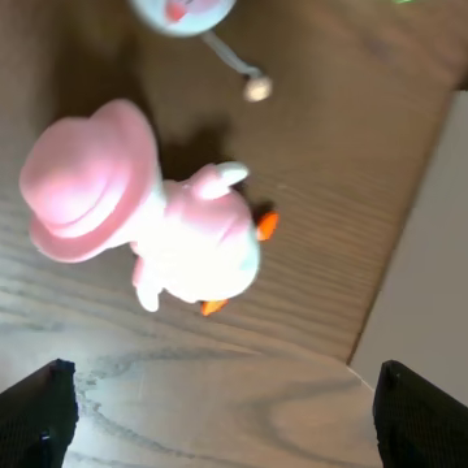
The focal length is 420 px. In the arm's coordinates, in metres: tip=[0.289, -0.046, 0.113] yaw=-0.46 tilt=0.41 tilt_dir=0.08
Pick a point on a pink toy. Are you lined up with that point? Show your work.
Pink toy: pixel (104, 206)
Spot straight below the gripper: (140, 263)
Offset right in the picture ≈ -0.016 m
Offset up in the picture ≈ 0.029 m
Picture right, in the arm's axes = (cos(yaw), sin(yaw)) = (cos(-0.46), sin(-0.46)) = (0.896, -0.444)
Picture up, in the arm's axes = (-sin(yaw), cos(yaw)) = (0.444, 0.896)
Move = offset right × picture right + offset up × picture up = -0.016 × (0.896, -0.444) + 0.029 × (0.444, 0.896) = (-0.001, 0.033) m
Goal = tip + move = (0.289, -0.046) + (-0.001, 0.033) = (0.288, -0.013) m
Length of the move = √((-0.001)² + 0.033²) = 0.033 m
Lined up (within 0.02 m)? 0.033 ≥ 0.02, so no
